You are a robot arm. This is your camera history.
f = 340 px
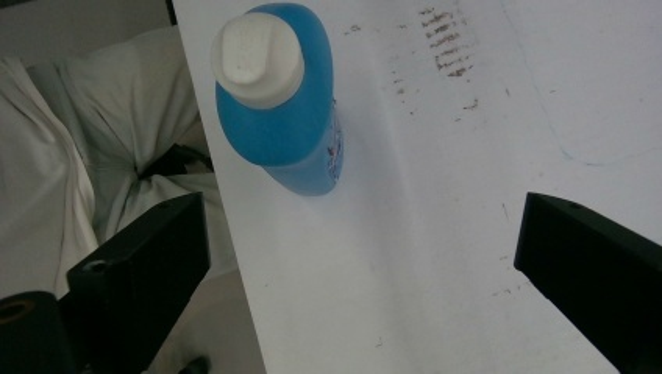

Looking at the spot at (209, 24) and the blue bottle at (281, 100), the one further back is the spot at (209, 24).
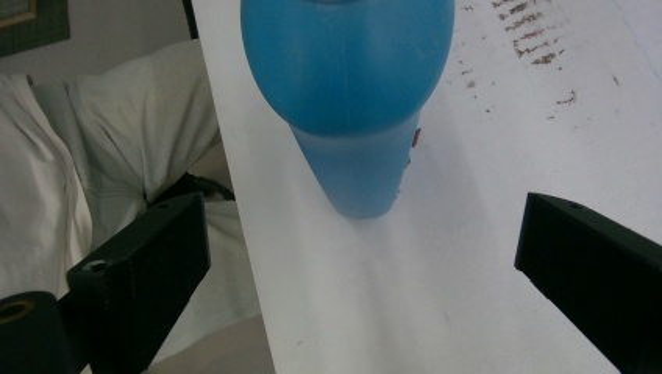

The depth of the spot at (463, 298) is 21.1 cm.
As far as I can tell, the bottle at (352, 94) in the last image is 7.4 cm from the camera.
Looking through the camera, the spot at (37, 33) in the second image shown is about 107.1 cm away.
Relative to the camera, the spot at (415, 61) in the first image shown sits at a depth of 31.1 cm.
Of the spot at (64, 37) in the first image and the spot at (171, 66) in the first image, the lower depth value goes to the spot at (171, 66) in the first image.
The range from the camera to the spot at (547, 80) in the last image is 23.5 cm.
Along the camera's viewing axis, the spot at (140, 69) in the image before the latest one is 46.0 cm out.
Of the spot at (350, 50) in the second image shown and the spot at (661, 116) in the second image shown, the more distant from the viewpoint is the spot at (661, 116) in the second image shown.
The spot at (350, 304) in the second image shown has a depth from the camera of 21.8 cm.
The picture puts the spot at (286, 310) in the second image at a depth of 22.2 cm.
